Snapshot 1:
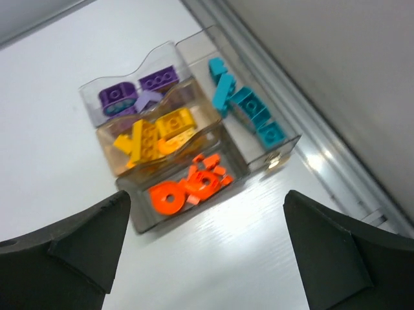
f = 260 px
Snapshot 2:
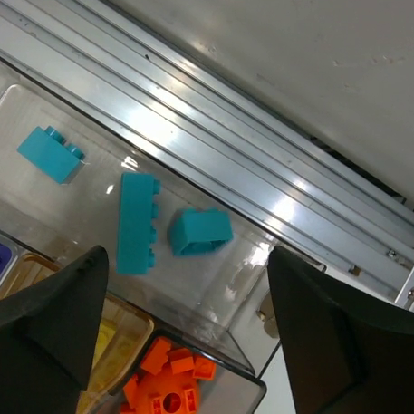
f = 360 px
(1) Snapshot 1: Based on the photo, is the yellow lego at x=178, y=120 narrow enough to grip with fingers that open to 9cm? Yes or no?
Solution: yes
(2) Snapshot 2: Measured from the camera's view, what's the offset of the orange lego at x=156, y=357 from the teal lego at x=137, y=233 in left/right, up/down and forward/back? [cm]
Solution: right: 1.0cm; down: 8.8cm; forward: 2.5cm
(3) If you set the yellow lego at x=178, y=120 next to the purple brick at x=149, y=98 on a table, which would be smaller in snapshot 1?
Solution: the purple brick
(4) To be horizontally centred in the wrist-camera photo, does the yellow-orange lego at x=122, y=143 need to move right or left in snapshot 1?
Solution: right
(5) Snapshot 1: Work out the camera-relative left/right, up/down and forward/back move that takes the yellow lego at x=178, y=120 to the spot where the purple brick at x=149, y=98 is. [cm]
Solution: left: 4.1cm; up: 3.1cm; back: 2.1cm
